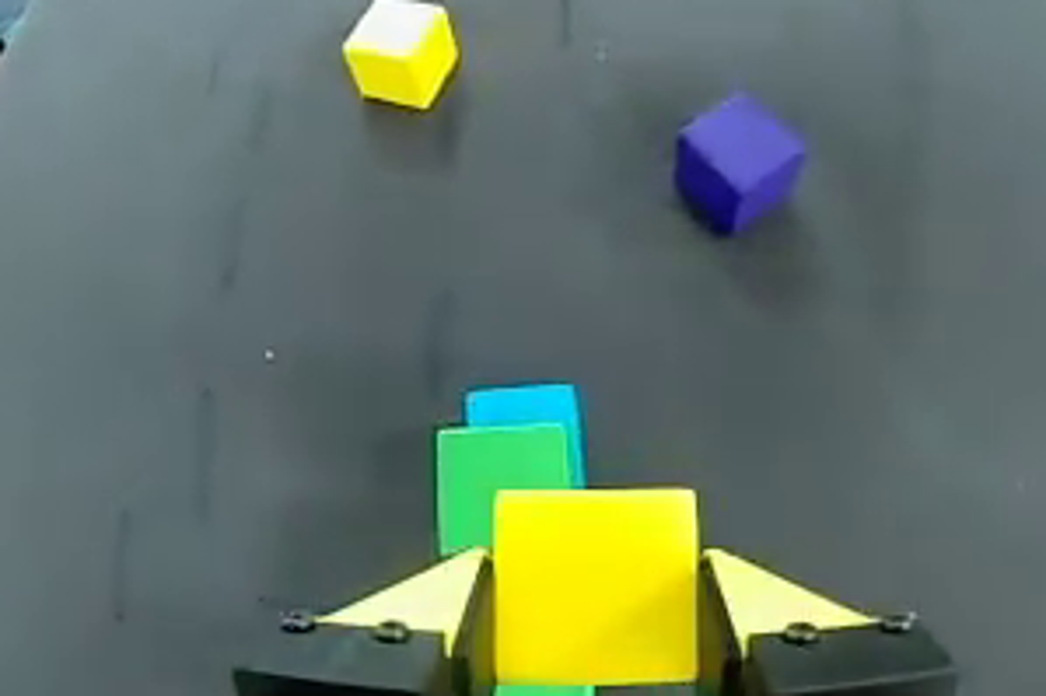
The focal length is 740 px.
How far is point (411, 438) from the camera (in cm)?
22.8
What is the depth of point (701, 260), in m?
0.25
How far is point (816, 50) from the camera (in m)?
0.29
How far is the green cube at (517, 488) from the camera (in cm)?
17.2
